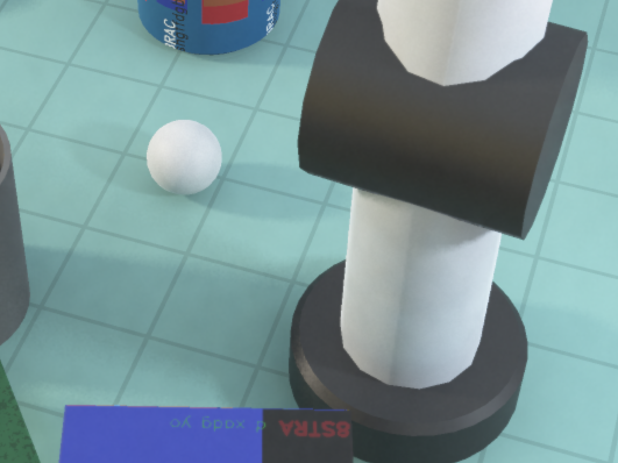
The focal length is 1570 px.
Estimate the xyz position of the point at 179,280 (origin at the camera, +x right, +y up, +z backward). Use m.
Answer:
(-0.066, -0.025, -0.796)

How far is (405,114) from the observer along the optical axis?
0.590 meters

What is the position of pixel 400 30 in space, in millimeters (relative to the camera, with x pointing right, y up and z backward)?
(34, 75, -585)

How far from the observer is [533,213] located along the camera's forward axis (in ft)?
2.066

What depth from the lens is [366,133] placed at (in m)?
0.597

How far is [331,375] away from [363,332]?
0.030 m

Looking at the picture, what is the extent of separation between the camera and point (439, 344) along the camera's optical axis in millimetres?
694

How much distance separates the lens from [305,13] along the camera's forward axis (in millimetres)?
940

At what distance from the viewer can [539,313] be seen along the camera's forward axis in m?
0.793

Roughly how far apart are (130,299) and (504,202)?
258 mm

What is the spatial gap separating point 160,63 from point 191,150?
115 millimetres

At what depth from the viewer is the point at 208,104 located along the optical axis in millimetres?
884

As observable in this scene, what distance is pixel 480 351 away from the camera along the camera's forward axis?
2.397 ft
